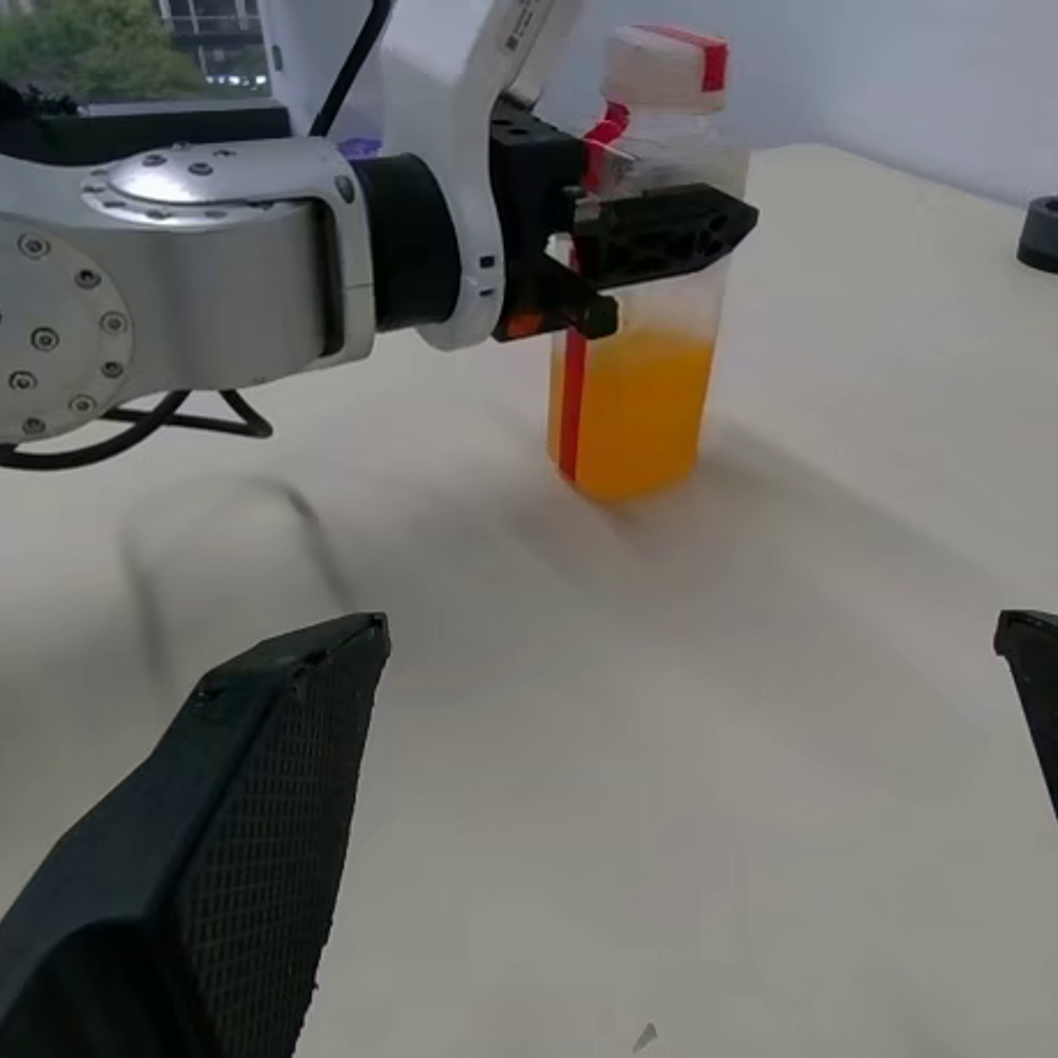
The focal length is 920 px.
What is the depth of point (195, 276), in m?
0.23
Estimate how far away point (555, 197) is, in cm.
26.7
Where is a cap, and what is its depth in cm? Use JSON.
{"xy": [657, 68], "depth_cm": 26.3}
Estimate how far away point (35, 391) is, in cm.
21.9
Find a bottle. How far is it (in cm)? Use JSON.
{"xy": [627, 398], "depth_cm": 33.3}
